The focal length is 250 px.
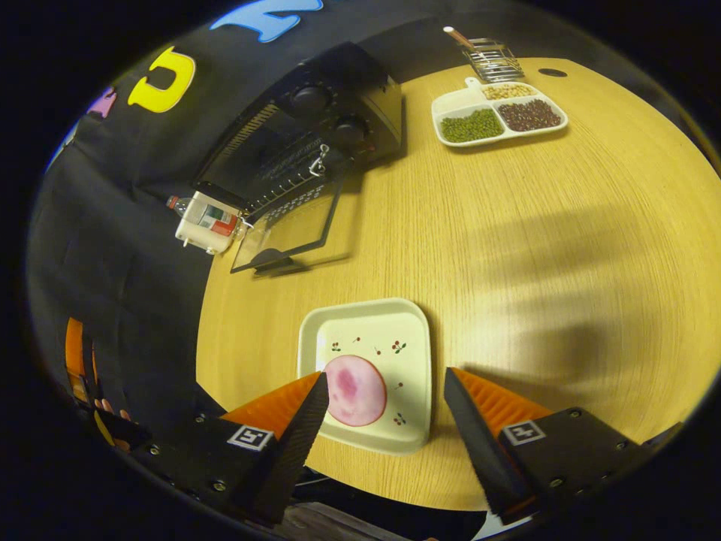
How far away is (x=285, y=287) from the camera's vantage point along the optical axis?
32.3 centimetres

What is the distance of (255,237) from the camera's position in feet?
1.184

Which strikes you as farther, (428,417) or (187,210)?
(187,210)

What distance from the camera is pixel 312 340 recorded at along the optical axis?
24.4 centimetres

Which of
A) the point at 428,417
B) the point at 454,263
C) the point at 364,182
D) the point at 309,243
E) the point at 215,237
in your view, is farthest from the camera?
the point at 215,237

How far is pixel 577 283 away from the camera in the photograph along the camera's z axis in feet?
0.373

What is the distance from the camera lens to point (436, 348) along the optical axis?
169 millimetres

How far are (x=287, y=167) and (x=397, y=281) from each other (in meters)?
0.339

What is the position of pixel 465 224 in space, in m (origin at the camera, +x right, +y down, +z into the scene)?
(0.089, -0.045, 0.188)

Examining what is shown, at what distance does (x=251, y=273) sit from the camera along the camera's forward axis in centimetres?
41.1

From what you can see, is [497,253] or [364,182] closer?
[497,253]

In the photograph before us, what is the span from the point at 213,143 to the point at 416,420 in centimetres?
41.8

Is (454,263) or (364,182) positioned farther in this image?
(364,182)

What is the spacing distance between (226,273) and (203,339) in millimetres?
218

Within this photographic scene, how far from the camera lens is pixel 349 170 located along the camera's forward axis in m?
0.275

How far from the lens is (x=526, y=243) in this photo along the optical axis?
0.149m

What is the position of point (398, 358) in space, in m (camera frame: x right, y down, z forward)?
(0.030, 0.082, 0.184)

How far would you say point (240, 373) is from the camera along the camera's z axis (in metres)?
0.340

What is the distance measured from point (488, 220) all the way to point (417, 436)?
210 mm

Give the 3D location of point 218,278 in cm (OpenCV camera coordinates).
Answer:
(-37.4, 2.1, 55.5)

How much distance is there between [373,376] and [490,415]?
0.406ft

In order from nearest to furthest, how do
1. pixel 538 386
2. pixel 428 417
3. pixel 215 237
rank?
pixel 538 386 → pixel 428 417 → pixel 215 237

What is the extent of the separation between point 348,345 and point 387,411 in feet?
0.264
